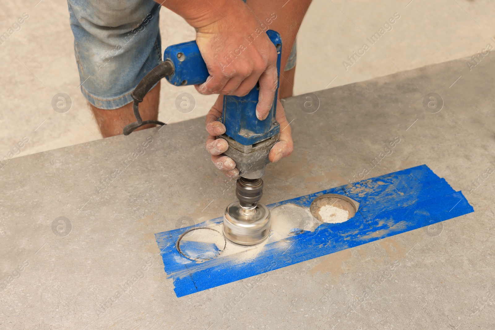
The blue painter's tape: how long? No need to be exact. Say it as you would aloud.
nineteen inches
Determine whether the blue painter's tape is wider than 9 inches.
no
For my depth test, please say which of the blue painter's tape and the black cable is the farther object.
the blue painter's tape
Estimate how far from the lens the blue drill is. No need to be exact. Say it as you would aloud.
thirty-six inches
Width of the blue drill please. No need to be exact. Say it as you would aloud.
eight inches
So how far is the blue drill at (236, 135) from the diamond core bit at (247, 215)? No need to be exact. Say it as you would aloud.
five inches
Using depth, how far is the blue painter's tape at (365, 226) from the black cable at (143, 91)? No need to be exact. Say it as you would aloud.
sixteen inches
